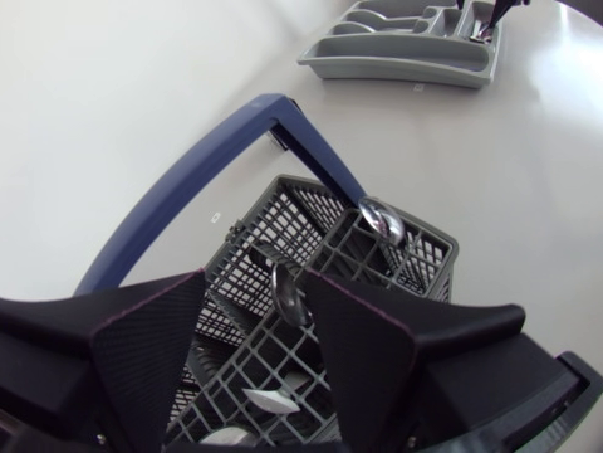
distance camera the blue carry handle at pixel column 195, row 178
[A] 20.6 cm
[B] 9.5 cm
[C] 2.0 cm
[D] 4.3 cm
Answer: B
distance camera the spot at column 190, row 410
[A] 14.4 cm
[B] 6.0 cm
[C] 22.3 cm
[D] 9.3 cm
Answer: A
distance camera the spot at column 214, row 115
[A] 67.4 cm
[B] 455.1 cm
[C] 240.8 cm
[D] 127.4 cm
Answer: A
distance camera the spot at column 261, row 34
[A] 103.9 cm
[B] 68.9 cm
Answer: B
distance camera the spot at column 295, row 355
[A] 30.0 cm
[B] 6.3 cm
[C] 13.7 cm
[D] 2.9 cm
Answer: C
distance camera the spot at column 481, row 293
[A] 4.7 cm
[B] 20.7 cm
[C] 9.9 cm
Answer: B
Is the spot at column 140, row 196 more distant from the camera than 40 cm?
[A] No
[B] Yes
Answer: B
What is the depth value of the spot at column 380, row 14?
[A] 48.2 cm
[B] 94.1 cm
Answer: A
